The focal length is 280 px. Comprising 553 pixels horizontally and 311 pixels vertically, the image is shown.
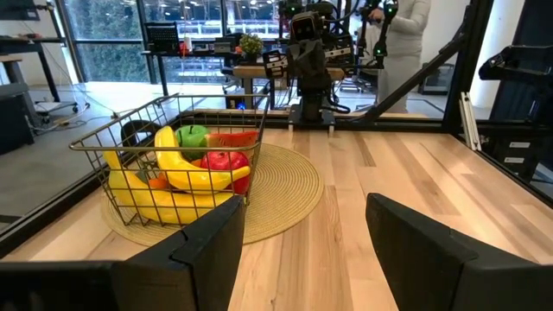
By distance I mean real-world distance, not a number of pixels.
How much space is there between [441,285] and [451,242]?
0.010 metres

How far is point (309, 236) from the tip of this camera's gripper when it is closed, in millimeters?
272

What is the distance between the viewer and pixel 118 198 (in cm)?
36.7

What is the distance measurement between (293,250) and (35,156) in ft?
10.983

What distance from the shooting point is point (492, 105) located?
3.109 metres

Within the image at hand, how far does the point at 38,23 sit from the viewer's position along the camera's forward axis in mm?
3627

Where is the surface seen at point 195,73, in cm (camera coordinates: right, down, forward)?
(-128.9, -130.3, 430.9)

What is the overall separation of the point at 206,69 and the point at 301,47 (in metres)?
4.060

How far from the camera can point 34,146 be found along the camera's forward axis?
2906 millimetres

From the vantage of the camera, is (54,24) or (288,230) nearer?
(288,230)

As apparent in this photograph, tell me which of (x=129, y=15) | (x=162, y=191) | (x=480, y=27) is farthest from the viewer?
(x=129, y=15)

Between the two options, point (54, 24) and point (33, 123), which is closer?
point (33, 123)

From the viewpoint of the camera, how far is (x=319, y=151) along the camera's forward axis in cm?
62.3

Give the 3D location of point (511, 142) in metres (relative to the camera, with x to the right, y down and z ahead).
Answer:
(0.610, -0.040, 0.727)

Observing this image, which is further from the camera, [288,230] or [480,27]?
[480,27]

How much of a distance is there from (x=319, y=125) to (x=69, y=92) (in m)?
4.876

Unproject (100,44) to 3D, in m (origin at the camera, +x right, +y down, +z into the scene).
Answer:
(-2.834, -1.806, 4.395)

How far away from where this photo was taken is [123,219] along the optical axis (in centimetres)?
39.2

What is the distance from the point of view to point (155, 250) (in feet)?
0.209

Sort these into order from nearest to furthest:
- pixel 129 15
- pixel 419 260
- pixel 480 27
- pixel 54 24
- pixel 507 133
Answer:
pixel 419 260, pixel 480 27, pixel 507 133, pixel 54 24, pixel 129 15

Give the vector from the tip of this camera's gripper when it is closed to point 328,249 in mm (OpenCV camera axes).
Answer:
(51, 93, 235)

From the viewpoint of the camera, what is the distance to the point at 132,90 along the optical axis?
4.546 meters

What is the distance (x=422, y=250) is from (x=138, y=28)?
203.46 inches

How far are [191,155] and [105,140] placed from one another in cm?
287.5

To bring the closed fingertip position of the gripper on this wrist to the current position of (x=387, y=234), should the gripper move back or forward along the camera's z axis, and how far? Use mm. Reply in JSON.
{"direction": "back", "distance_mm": 21}

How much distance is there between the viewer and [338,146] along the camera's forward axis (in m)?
0.650

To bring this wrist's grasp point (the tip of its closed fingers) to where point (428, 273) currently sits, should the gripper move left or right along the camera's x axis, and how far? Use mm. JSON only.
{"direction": "right", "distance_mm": 27}
